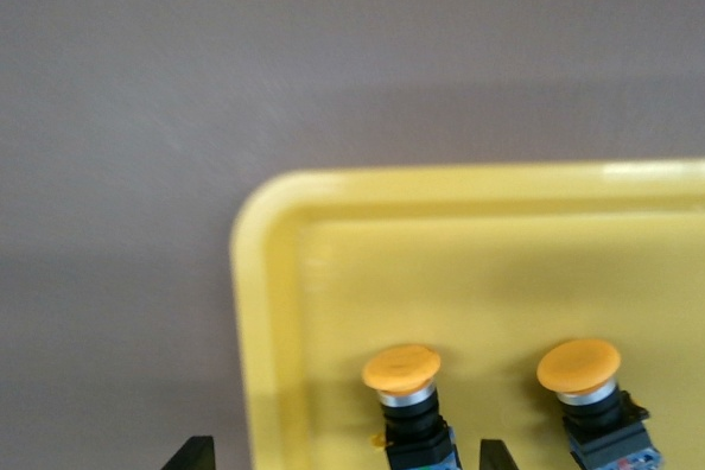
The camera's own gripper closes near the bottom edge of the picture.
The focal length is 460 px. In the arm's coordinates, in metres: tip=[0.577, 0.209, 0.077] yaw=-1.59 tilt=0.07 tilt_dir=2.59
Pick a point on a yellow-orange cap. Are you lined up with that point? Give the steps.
Yellow-orange cap: pixel (578, 366)
Going straight down, the gripper lands at: (363, 385)
Error right in the image ≈ 0.104 m
Error up in the image ≈ 0.009 m
Image right, in the arm's axes = (cos(yaw), sin(yaw)) = (cos(-1.59), sin(-1.59)) = (-0.019, -1.000)
Image up, in the arm's axes = (-sin(yaw), cos(yaw)) = (1.000, -0.019)
Move = error right × image right + error up × image up = 0.104 × (-0.019, -1.000) + 0.009 × (1.000, -0.019) = (0.007, -0.104) m
Goal = tip + move = (0.577, 0.209) + (0.007, -0.104) = (0.584, 0.105) m
Length of the move = √(0.007² + (-0.104)²) = 0.104 m
Lined up (within 0.02 m)? 0.104 ≥ 0.02, so no
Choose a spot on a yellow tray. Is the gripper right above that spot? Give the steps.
Yellow tray: pixel (489, 265)
Going straight down, the gripper lands at: (363, 385)
Error right in the image ≈ 0.064 m
Error up in the image ≈ 0.055 m
Image right, in the arm's axes = (cos(yaw), sin(yaw)) = (cos(-1.59), sin(-1.59)) = (-0.019, -1.000)
Image up, in the arm's axes = (-sin(yaw), cos(yaw)) = (1.000, -0.019)
Move = error right × image right + error up × image up = 0.064 × (-0.019, -1.000) + 0.055 × (1.000, -0.019) = (0.054, -0.065) m
Goal = tip + move = (0.577, 0.209) + (0.054, -0.065) = (0.631, 0.144) m
Length of the move = √(0.054² + (-0.065)²) = 0.085 m
Lined up (within 0.02 m)? 0.085 ≥ 0.02, so no
